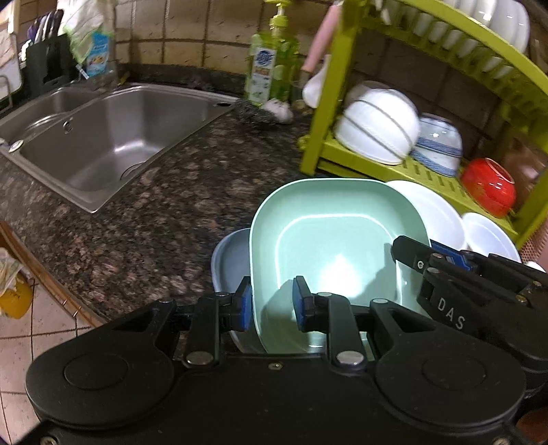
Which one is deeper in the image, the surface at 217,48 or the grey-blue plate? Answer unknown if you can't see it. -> The surface at 217,48
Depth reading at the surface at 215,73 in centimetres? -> Approximately 59.1 centimeters
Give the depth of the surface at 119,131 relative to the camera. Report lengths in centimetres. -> Approximately 63.3 centimeters
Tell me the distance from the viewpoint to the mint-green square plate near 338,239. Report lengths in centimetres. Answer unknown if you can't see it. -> Approximately 18.9 centimeters
